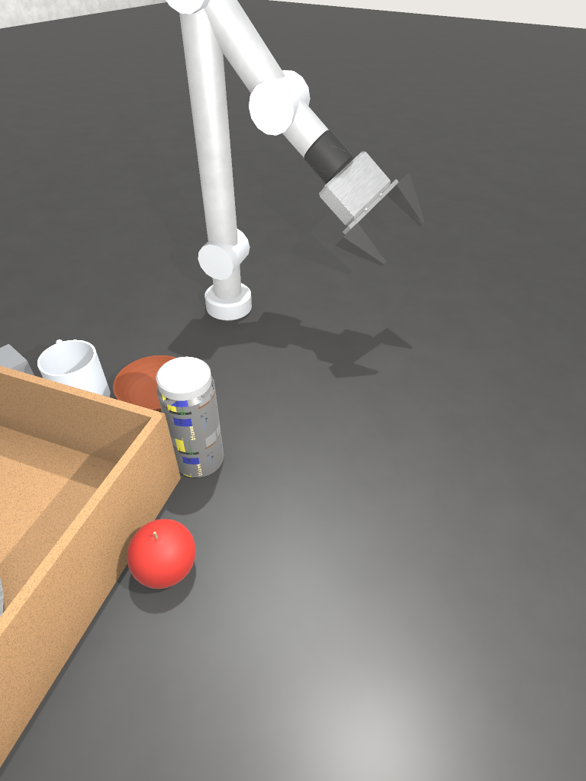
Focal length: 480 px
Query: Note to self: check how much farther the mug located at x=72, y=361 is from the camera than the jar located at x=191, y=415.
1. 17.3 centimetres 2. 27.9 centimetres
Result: 1.
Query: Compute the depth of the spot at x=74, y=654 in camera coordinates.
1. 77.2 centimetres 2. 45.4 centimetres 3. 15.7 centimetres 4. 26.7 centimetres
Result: 2.
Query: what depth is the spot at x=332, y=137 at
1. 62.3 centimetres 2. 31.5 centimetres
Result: 1.
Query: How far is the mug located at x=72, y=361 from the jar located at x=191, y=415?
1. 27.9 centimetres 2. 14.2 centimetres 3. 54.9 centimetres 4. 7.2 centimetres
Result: 1.
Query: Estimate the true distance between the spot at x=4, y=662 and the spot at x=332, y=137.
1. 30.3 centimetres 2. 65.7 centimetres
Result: 2.
